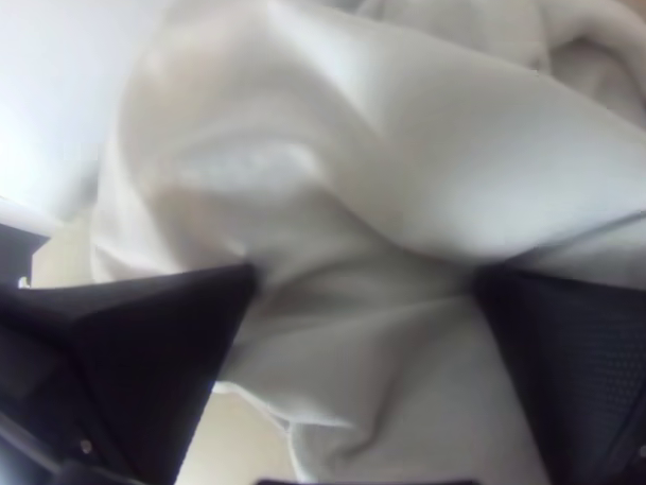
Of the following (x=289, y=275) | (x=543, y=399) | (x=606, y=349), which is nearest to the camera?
(x=606, y=349)

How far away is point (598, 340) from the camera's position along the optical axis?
0.163 ft

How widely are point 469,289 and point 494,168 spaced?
0.039 m

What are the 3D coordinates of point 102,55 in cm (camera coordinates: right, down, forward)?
(-27.7, -20.7, 33.9)

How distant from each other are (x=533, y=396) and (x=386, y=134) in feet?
0.255

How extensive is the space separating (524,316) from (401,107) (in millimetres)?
61

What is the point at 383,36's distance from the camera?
0.085 metres

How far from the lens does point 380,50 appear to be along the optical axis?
0.280 ft

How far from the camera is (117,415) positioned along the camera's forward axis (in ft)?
0.179

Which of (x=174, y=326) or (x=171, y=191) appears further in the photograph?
(x=171, y=191)

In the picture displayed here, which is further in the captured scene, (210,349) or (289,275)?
(289,275)

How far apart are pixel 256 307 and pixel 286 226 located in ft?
0.093

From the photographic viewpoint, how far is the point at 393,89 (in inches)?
3.37

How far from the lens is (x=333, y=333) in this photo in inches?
4.06

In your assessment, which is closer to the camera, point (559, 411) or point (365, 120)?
point (559, 411)

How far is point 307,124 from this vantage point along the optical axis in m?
0.100

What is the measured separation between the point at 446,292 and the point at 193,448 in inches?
9.25

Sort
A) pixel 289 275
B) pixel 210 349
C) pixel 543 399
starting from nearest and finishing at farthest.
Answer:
pixel 543 399 → pixel 210 349 → pixel 289 275

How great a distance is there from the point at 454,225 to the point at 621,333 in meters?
0.052

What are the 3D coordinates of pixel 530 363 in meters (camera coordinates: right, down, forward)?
(0.049, 0.032, 0.076)

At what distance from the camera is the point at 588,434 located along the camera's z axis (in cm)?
5.1

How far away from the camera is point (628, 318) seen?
0.042 meters

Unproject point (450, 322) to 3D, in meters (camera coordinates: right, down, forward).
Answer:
(0.037, 0.025, 0.103)
